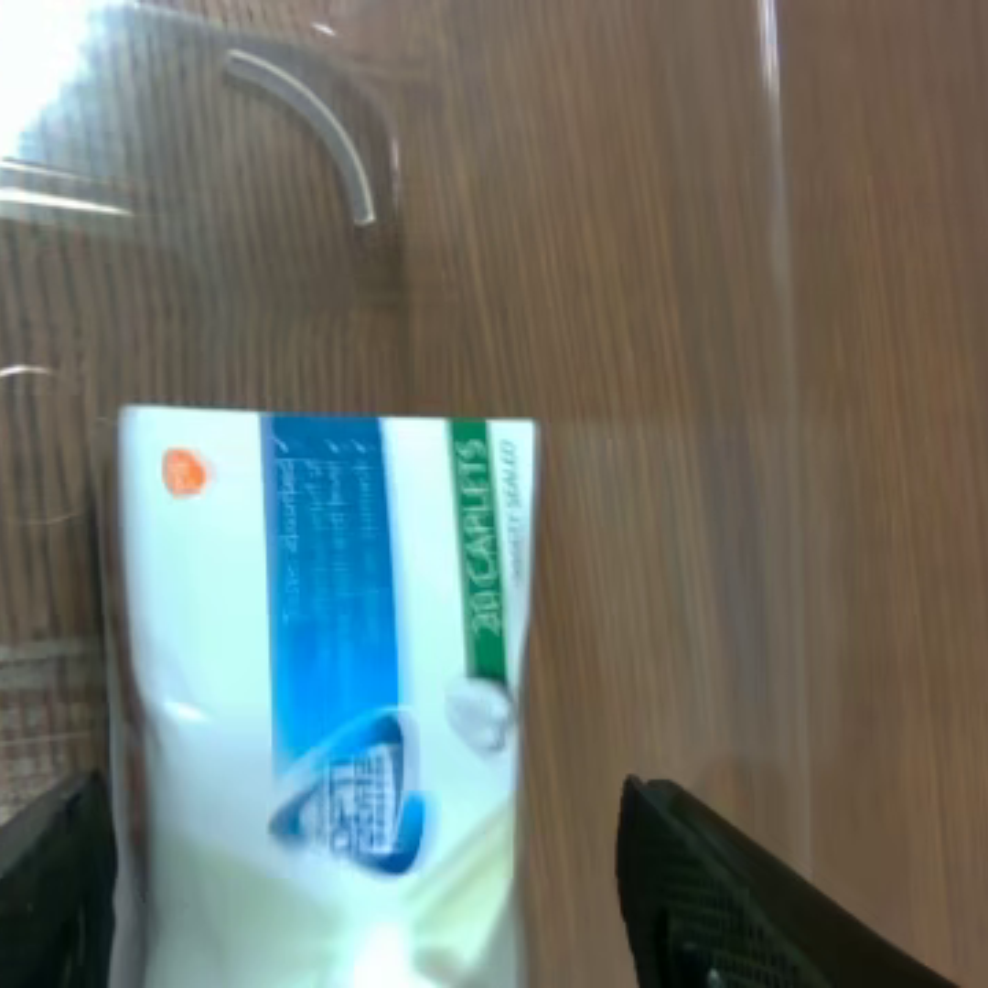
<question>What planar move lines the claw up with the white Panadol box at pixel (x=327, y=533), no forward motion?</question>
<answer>7mm left and 24mm up</answer>
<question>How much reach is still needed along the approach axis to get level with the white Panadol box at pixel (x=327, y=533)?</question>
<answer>19mm</answer>
